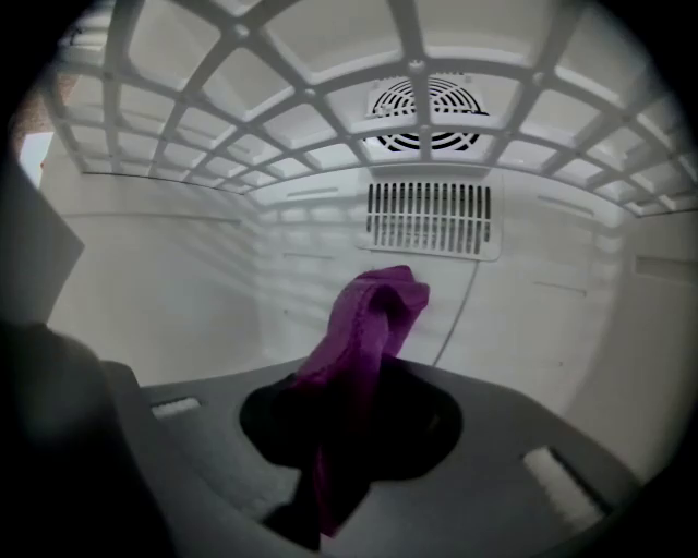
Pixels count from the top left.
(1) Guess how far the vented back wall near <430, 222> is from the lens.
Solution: About 10.4cm.
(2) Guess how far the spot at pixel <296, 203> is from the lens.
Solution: About 14.4cm.
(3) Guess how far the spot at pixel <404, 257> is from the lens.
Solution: About 11.4cm.
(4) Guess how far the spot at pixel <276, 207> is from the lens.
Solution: About 15.3cm.
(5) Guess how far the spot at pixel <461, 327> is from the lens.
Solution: About 10.2cm.
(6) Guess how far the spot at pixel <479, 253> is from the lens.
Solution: About 9.3cm.
